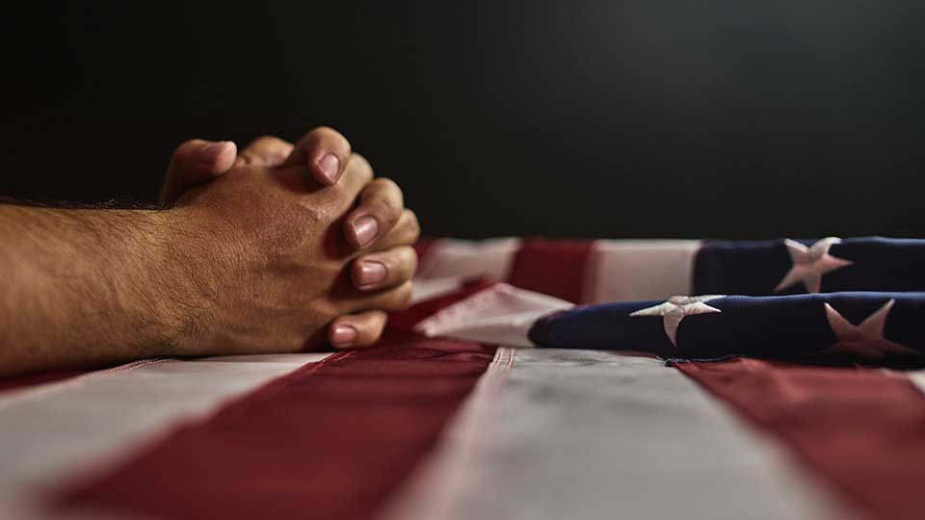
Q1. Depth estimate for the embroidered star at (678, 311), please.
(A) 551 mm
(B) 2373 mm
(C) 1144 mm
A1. (A) 551 mm

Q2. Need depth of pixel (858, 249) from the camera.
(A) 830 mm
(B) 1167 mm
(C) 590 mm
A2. (C) 590 mm

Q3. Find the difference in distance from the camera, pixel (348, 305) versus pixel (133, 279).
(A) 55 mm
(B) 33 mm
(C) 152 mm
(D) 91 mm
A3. (D) 91 mm

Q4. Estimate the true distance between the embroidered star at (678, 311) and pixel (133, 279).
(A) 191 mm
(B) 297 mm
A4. (B) 297 mm

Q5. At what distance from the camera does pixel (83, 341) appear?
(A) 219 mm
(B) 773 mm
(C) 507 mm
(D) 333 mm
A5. (C) 507 mm

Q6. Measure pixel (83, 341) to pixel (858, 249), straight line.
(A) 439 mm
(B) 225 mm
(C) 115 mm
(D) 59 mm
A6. (A) 439 mm

